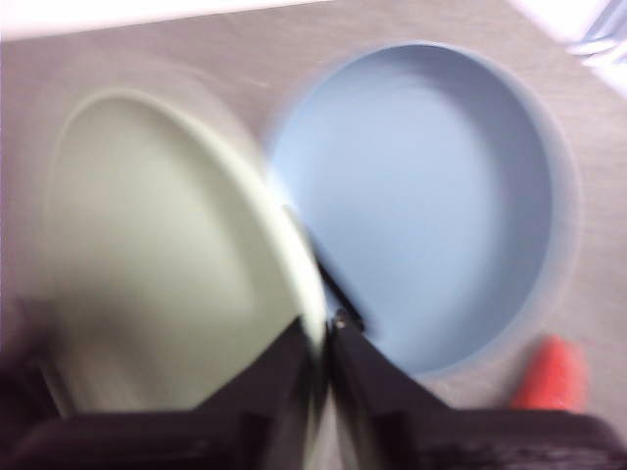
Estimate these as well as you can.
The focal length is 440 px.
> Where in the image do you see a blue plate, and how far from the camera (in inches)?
(431,196), 10.6 inches
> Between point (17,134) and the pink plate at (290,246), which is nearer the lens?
The camera can't see the pink plate from here.
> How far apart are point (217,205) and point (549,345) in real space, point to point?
About 13.4 inches
